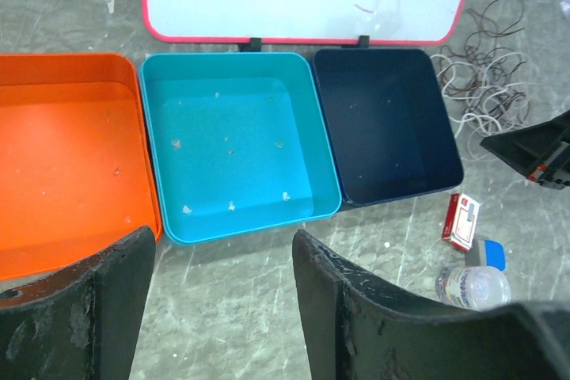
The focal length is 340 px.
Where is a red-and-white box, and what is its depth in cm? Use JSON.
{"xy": [465, 207], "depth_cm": 46.6}
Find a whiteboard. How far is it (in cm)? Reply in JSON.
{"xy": [287, 21], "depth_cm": 39.6}
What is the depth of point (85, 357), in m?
0.08
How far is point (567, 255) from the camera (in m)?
0.54
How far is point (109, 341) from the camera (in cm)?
9.6
